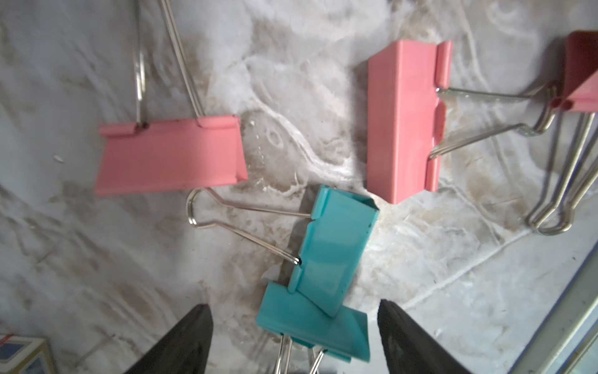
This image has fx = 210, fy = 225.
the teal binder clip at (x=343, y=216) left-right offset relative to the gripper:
right 2.0 centimeters
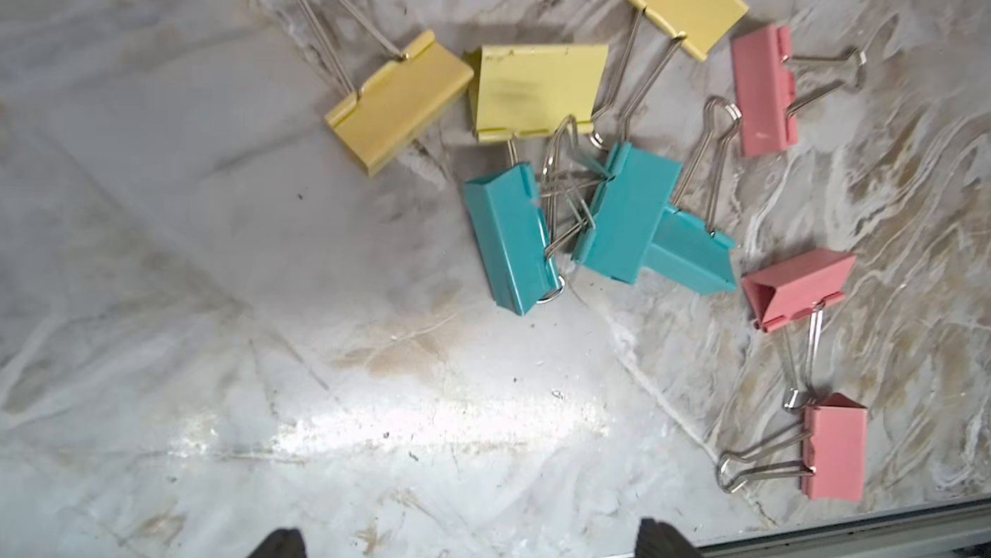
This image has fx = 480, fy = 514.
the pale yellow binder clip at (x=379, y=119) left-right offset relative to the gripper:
left 3.4 centimeters
